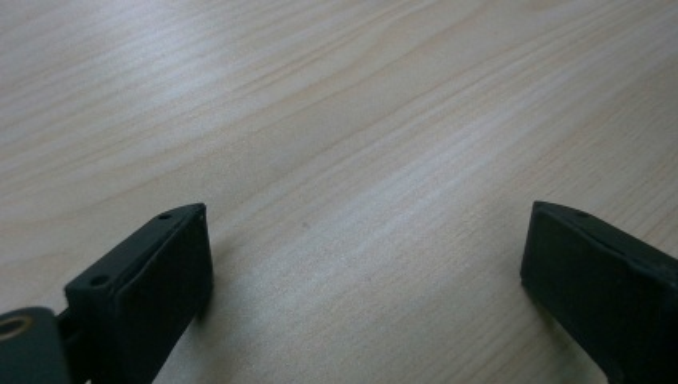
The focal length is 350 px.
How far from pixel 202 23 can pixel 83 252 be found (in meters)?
0.106

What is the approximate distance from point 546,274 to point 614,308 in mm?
18

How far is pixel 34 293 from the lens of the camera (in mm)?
98

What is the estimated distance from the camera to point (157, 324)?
0.215 feet

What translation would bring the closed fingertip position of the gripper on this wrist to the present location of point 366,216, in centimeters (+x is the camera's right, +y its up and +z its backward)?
(-0.1, 0.0, 0.4)

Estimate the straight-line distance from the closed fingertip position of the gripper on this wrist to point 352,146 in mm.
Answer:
26

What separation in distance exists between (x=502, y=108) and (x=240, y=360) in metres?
0.123

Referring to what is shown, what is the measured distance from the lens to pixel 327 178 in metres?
0.116

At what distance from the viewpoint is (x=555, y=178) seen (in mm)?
117

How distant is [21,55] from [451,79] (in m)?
0.176

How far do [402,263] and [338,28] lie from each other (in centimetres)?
10.7

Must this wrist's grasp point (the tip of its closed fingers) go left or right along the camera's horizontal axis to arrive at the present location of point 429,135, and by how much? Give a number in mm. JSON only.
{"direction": "right", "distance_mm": 23}

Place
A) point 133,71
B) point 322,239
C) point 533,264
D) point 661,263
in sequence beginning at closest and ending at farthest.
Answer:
point 661,263, point 533,264, point 322,239, point 133,71

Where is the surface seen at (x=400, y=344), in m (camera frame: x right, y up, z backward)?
(0.016, -0.041, -0.093)

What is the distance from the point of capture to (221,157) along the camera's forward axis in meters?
0.120

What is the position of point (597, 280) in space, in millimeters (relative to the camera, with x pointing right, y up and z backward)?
(49, -17, -66)

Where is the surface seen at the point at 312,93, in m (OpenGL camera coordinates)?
(-0.010, 0.038, -0.134)

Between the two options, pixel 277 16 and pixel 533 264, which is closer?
pixel 533 264

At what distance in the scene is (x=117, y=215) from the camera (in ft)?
0.359

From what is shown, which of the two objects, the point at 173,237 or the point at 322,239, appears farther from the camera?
the point at 322,239

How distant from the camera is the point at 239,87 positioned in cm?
13.5

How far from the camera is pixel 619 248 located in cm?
6.2

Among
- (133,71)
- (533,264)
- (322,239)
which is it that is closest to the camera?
(533,264)

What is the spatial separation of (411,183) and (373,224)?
2.0 centimetres

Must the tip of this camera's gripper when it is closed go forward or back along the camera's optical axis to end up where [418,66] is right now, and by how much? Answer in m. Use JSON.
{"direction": "forward", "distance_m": 0.028}

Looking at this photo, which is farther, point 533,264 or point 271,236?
point 271,236

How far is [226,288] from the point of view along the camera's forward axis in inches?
3.91
